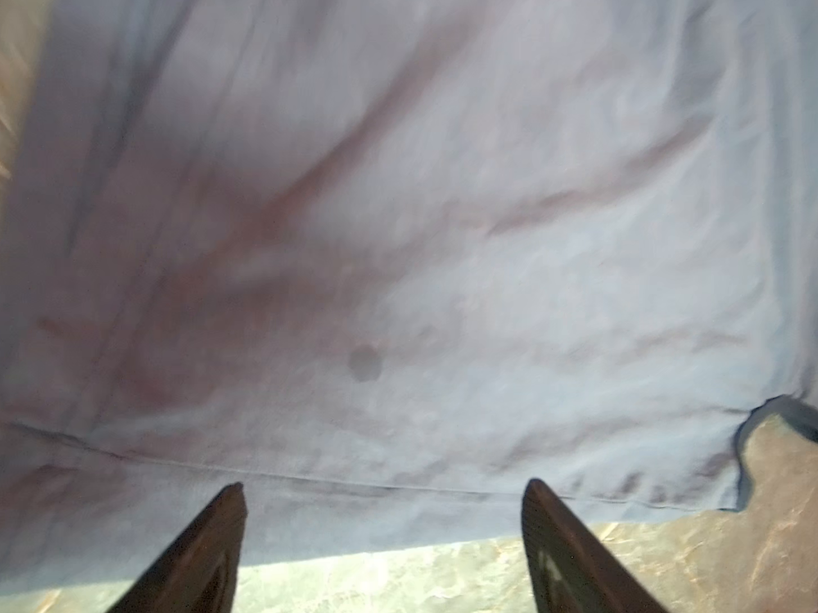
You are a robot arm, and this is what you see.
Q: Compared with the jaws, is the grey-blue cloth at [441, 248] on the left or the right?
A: right
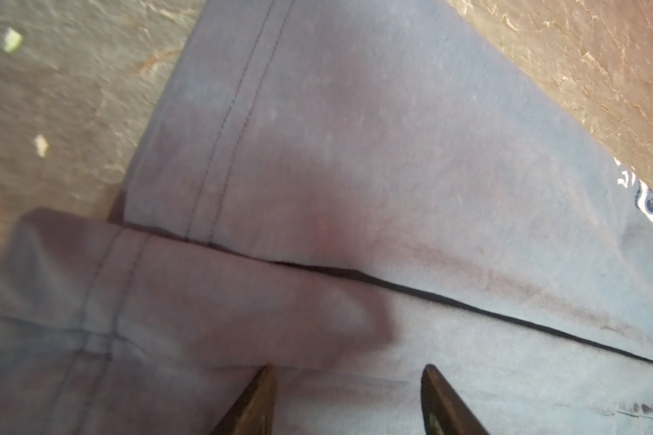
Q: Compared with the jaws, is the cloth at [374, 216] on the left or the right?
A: right
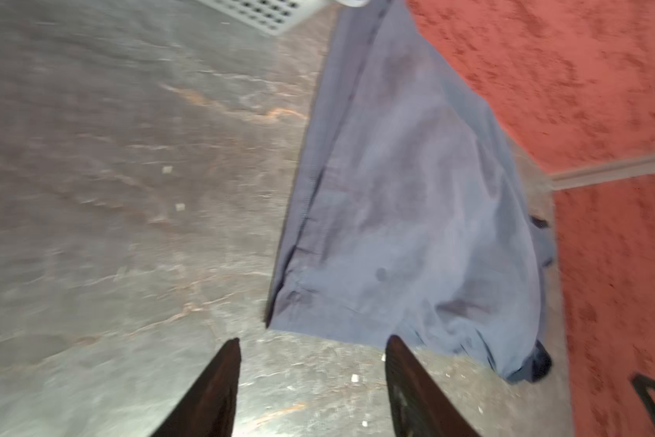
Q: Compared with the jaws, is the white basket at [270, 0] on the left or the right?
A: left
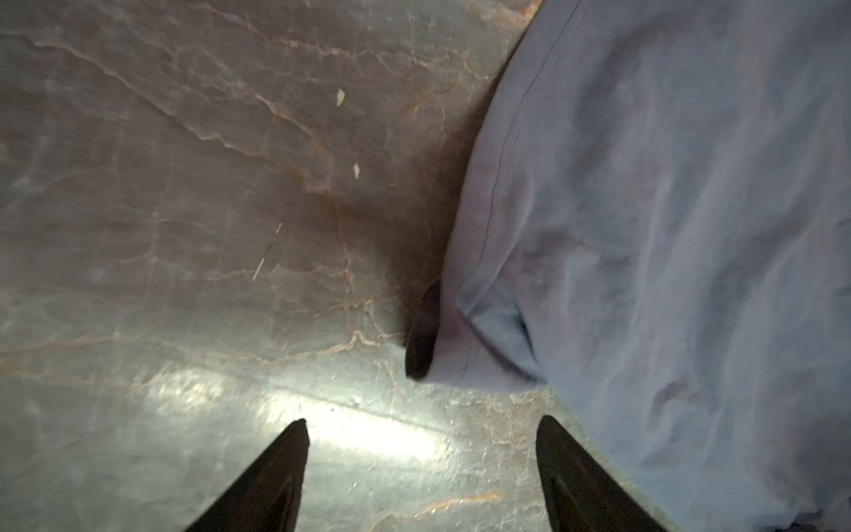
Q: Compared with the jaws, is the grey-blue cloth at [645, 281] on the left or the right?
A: right
